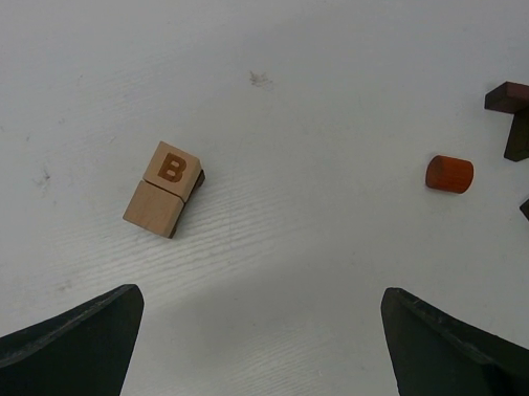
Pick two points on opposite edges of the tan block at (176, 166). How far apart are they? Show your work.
True span ≈ 2.9 cm
Opposite edges: (164, 189), (184, 152)
Apparent span = √((184 - 164)² + (189 - 152)²) = 42 px
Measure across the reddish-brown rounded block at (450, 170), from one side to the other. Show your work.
True span ≈ 2.8 cm
Opposite edges: (446, 191), (453, 158)
Apparent span = √((453 - 446)² + (191 - 158)²) = 34 px
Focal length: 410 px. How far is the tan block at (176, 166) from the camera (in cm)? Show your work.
Distance from the camera = focal length · true span / apparent span = 410 · 2.9 / 42 = 28.3 cm
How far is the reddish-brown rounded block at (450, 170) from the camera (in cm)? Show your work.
Distance from the camera = focal length · true span / apparent span = 410 · 2.8 / 34 = 33.8 cm
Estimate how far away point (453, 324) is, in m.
0.104
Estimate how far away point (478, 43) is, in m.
0.380
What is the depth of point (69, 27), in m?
0.336
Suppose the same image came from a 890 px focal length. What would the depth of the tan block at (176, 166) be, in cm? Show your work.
Distance from the camera = focal length · true span / apparent span = 890 · 2.9 / 42 = 61.5 cm
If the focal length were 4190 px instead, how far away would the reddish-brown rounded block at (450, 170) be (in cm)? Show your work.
Distance from the camera = focal length · true span / apparent span = 4190 · 2.8 / 34 = 345.1 cm
